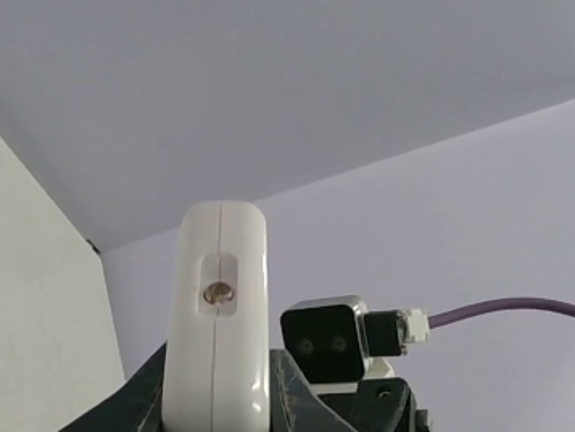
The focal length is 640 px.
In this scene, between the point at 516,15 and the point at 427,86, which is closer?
the point at 516,15

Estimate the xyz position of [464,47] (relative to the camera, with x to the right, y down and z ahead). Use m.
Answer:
(0.236, -0.223, 0.891)

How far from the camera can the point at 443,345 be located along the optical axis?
2.949 ft

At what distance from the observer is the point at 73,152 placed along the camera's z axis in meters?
0.83

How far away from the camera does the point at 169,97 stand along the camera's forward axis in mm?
803

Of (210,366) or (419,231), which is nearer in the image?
(210,366)

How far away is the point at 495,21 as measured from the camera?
2.854 ft

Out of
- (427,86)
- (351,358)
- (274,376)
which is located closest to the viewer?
(274,376)

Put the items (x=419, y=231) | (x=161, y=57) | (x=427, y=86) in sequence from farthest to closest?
(x=419, y=231)
(x=427, y=86)
(x=161, y=57)

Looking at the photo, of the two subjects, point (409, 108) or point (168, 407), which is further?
point (409, 108)

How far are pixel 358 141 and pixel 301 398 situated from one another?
90.6 centimetres

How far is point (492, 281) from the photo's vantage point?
36.98 inches

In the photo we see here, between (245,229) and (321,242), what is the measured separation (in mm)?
894

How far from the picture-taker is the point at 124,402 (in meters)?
0.10

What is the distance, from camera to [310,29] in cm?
77.8

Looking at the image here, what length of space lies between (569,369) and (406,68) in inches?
18.30

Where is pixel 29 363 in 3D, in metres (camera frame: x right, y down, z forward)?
(-0.247, 0.141, 0.582)

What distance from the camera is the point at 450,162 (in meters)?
1.05

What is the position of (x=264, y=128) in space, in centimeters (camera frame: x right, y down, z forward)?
(-3.3, -12.0, 90.2)

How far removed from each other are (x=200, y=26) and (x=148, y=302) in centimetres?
45.1

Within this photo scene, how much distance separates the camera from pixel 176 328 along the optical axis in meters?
0.10

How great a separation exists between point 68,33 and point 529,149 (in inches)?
28.26

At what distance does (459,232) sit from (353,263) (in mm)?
168
